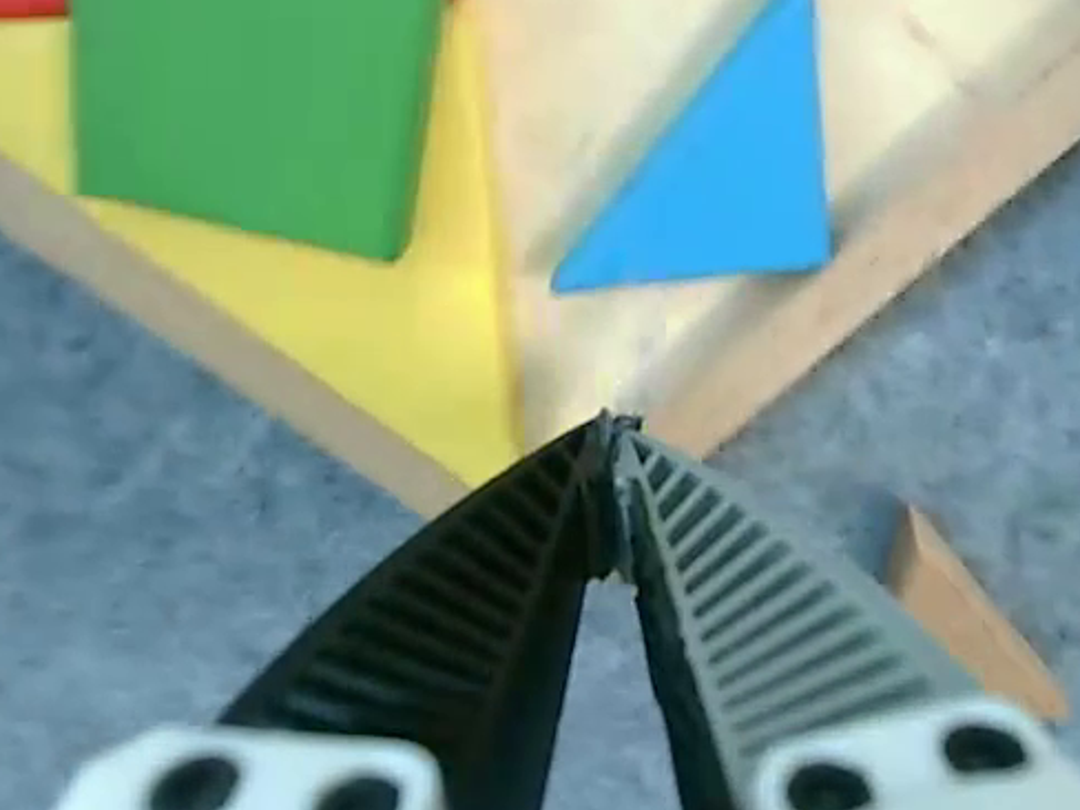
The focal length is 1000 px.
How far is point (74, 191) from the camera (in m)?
0.106
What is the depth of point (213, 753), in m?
0.073
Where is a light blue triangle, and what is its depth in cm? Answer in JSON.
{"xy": [722, 171], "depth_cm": 11.4}
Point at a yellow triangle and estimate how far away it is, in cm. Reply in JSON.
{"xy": [401, 337], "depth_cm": 12.2}
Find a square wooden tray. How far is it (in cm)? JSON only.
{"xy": [954, 171], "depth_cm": 11.4}
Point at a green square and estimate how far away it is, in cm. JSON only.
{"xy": [257, 47], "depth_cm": 9.9}
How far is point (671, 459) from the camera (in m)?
0.113
